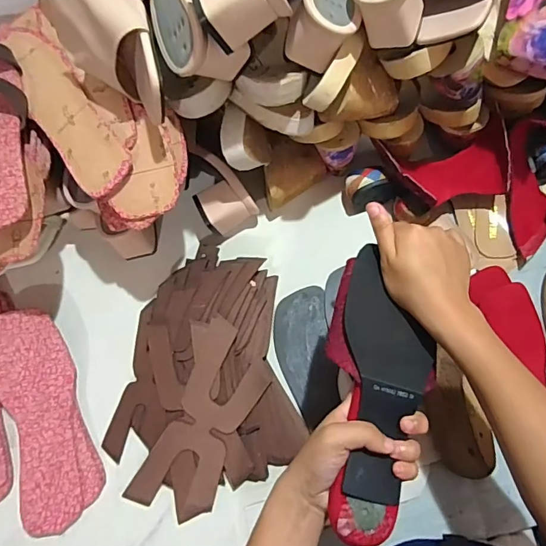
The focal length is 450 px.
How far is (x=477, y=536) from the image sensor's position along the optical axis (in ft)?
1.494

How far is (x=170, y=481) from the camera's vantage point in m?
0.510

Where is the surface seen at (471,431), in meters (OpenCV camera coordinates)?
(0.201, 0.159, 0.436)

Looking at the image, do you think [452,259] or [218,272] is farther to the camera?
[218,272]

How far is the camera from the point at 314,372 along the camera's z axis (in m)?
0.527

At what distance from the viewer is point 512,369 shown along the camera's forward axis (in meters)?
0.326

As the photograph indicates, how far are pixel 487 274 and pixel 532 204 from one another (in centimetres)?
12.3

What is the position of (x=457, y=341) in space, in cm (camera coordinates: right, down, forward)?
(14.5, 5.4, 33.8)

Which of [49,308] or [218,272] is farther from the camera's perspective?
[49,308]

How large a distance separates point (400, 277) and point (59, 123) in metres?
0.366

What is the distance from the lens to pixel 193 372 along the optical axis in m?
0.499

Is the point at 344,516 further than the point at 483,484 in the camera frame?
No

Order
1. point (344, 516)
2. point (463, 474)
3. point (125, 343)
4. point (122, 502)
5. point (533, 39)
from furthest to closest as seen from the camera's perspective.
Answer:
point (125, 343) > point (122, 502) > point (463, 474) > point (533, 39) > point (344, 516)

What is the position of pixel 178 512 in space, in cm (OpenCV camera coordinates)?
(-9.6, 25.3, 50.3)

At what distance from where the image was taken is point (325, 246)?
22.96 inches

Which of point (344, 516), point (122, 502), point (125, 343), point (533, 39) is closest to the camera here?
point (344, 516)

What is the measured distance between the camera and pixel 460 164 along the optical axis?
555 mm

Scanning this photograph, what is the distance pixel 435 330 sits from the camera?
1.131 ft

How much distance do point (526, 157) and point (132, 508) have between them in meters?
0.632

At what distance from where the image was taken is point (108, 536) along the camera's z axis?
0.508 meters

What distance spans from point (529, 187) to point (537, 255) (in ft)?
0.303

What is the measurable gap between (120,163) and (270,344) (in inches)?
10.17

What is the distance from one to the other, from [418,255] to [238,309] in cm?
23.3
